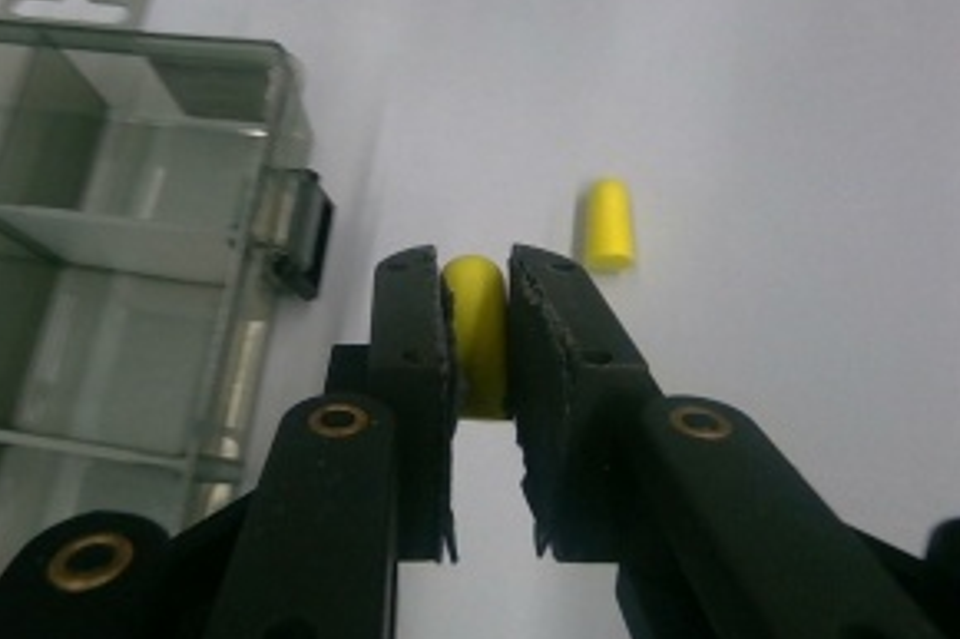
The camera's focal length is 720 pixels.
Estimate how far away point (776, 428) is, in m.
0.18
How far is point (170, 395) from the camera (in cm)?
18.7
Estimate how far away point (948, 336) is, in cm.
18.3
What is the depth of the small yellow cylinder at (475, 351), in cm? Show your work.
Actual size: about 2.0 cm
Endpoints: (475, 256), (475, 415)
Size in pixels = 415 - 256 = 159 px
Distance from the camera = focal length * actual size / size in pixels = 720 * 2.0 / 159 = 9.1 cm
